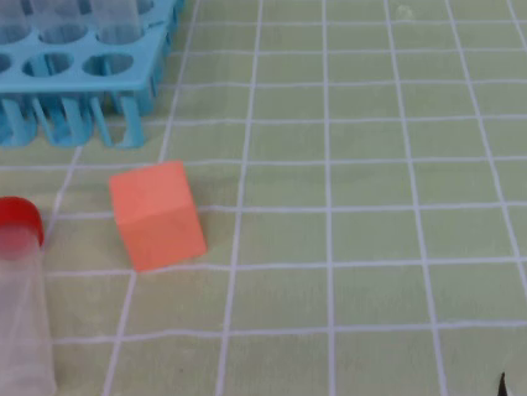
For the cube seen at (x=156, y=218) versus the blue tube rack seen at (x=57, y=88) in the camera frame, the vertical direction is down.
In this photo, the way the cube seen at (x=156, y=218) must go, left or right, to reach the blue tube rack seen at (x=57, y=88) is left.
